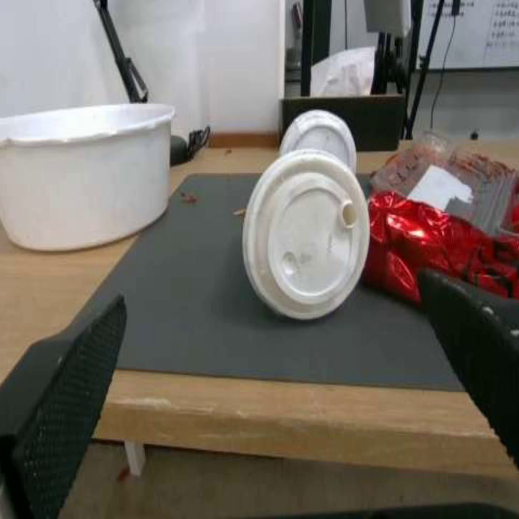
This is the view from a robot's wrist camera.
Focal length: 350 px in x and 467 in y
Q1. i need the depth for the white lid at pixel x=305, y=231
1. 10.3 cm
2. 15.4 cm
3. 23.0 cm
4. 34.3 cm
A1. 3

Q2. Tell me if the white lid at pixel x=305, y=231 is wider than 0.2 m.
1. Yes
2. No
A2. 2

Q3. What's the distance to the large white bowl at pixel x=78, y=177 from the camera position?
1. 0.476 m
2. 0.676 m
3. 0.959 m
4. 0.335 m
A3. 4

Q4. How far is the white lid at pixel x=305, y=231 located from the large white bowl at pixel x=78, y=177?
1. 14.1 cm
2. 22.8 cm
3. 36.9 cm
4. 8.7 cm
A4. 2

